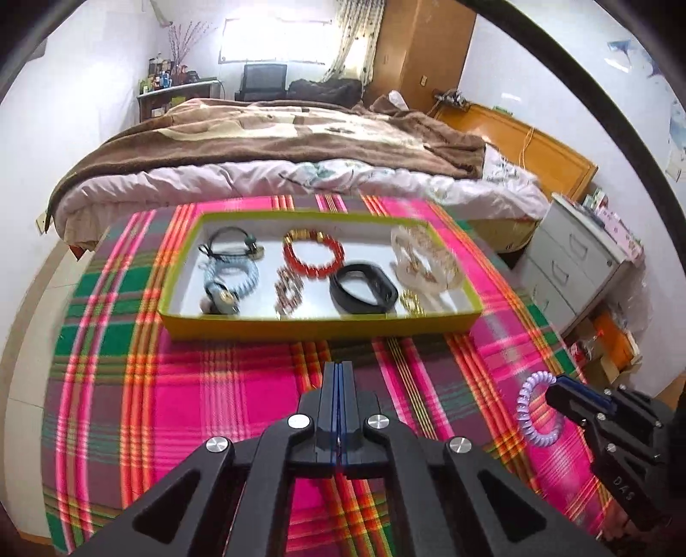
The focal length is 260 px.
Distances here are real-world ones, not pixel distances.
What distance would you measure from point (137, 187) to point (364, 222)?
0.557 m

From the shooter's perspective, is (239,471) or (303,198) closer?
(239,471)

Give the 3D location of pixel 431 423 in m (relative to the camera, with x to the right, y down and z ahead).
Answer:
(0.069, 0.094, 0.176)

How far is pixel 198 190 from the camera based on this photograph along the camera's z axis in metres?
0.516

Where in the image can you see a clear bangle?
(425, 262)

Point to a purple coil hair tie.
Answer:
(534, 409)

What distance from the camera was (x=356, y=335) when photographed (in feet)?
0.696

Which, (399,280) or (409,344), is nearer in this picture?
(409,344)

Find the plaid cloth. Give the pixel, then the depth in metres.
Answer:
(193, 407), 0.153 metres

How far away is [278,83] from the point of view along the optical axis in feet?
6.006

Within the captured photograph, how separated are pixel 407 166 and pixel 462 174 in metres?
0.244

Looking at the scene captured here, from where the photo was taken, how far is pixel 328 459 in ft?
0.215

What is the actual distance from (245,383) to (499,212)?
99.7 centimetres

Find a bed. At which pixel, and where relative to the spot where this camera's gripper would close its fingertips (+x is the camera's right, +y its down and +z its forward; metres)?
(279, 146), offset (-0.183, -0.496, 0.551)

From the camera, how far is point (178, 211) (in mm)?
308

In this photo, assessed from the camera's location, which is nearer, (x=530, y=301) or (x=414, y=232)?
(x=414, y=232)

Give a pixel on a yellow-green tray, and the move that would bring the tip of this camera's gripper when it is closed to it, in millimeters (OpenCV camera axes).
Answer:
(300, 328), offset (-29, -14, 61)

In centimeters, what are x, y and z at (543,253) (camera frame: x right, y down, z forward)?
(83.8, -19.1, 83.8)

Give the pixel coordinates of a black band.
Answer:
[363, 288]

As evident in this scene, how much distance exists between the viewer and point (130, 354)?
0.538 feet

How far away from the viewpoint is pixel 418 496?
0.046 meters

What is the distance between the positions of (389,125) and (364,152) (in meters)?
0.848

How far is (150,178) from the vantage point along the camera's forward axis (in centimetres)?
45.9
